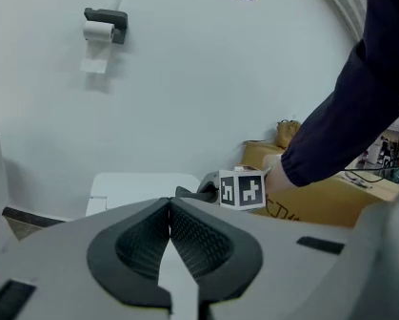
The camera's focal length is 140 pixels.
<question>Check: the surface at <226, 82> nearer than 30 cm to camera?
[A] No [B] Yes</question>
<answer>[A]</answer>
<question>how far apart the toilet tank at <142, 187> and the paper-roll holder at <119, 20>
[A] 61.9 cm [B] 194.3 cm [C] 109.7 cm</question>
<answer>[A]</answer>
<question>How far is the toilet tank at <142, 187> from where the picture was taken?
[A] 46.2 cm [B] 167.0 cm [C] 87.8 cm [D] 24.3 cm</question>
<answer>[A]</answer>
<question>What's the range from the camera to the paper-roll holder at <119, 20>?
[A] 58.8 cm [B] 31.3 cm [C] 110.5 cm [D] 16.7 cm</question>
<answer>[B]</answer>
<question>From the camera's point of view, is the surface at <291, 89> or the surface at <230, 78> farther away?
[A] the surface at <291, 89> [B] the surface at <230, 78></question>
<answer>[A]</answer>
<question>What is the depth value of the surface at <99, 65>?
[A] 104.9 cm [B] 61.7 cm [C] 36.2 cm</question>
<answer>[C]</answer>
